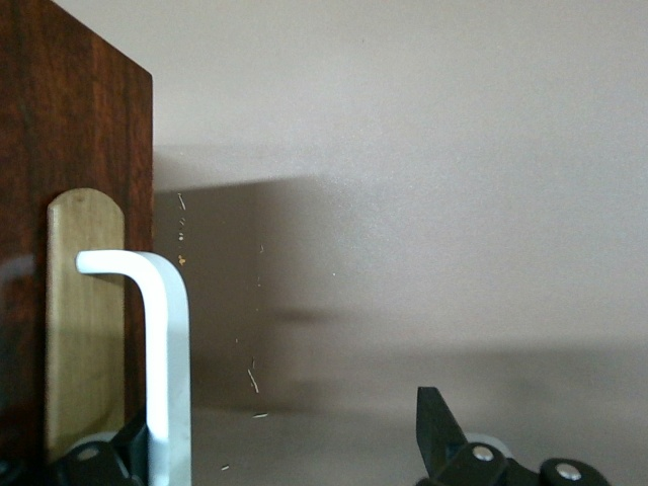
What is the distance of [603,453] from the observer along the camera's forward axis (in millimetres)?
226

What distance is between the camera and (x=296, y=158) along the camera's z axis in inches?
11.00

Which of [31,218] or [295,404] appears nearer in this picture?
[31,218]

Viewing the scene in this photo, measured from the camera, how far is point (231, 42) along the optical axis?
0.966 feet

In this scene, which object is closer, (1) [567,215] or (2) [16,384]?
(2) [16,384]

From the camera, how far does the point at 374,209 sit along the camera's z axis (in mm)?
265

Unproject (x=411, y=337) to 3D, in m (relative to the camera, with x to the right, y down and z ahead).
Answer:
(0.055, 0.059, 0.255)

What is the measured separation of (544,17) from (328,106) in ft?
0.476

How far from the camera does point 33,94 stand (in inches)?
4.96

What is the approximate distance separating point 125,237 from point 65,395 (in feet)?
0.198

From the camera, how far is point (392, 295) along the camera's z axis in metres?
0.260

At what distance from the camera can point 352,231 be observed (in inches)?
10.54

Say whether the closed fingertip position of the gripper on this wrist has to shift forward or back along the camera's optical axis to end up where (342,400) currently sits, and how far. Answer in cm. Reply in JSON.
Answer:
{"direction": "forward", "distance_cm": 10.0}

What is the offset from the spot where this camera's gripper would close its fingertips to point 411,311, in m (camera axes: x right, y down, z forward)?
(0.065, -0.021, 0.092)

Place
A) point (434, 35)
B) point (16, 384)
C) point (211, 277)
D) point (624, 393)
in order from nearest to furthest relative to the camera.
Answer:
point (16, 384) < point (624, 393) < point (434, 35) < point (211, 277)

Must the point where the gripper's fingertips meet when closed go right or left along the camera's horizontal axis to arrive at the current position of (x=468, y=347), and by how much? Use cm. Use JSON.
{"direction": "right", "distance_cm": 9.9}

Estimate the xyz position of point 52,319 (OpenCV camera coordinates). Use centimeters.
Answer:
(-8.7, 2.3, 12.2)

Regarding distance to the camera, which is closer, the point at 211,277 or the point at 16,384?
the point at 16,384

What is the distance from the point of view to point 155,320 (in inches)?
4.62

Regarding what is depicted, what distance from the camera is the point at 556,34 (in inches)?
9.45

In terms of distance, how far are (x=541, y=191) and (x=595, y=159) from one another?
35 millimetres

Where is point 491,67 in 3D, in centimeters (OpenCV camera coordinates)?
(10.5, -11.5, 24.9)

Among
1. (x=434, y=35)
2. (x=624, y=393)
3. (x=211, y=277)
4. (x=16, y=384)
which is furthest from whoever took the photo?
(x=211, y=277)

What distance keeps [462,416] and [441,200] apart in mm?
137

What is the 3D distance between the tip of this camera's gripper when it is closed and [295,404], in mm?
119

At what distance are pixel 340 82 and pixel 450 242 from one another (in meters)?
0.133

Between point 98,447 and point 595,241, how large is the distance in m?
0.262
